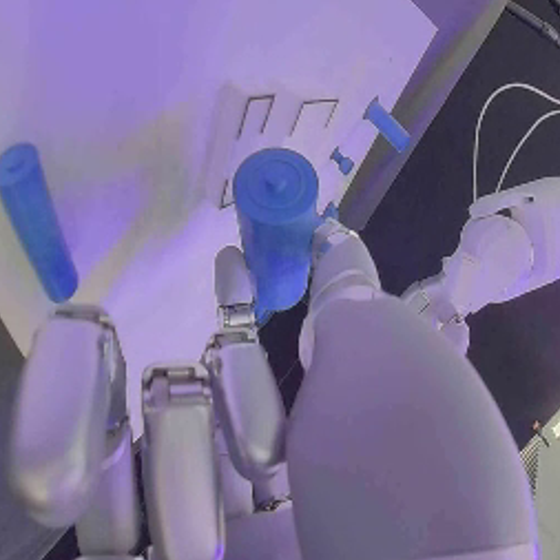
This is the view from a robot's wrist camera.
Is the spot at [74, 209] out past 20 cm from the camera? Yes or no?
No.
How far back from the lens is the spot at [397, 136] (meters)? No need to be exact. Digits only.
0.23
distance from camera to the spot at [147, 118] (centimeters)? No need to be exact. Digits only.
10
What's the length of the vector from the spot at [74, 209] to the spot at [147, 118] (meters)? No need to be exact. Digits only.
0.04
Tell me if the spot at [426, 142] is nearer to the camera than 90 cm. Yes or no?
Yes.
